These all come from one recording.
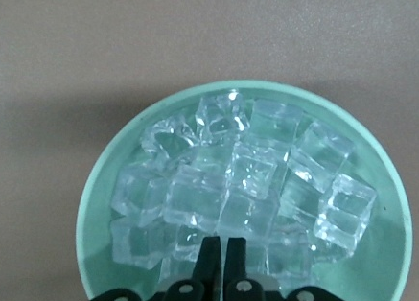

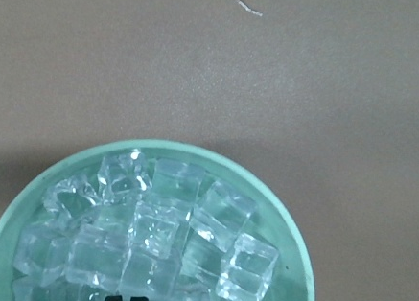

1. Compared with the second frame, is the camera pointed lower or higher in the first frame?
Lower.
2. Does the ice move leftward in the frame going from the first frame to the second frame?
Yes.
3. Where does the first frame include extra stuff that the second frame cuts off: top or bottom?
Bottom.
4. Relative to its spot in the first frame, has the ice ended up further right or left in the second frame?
Left.
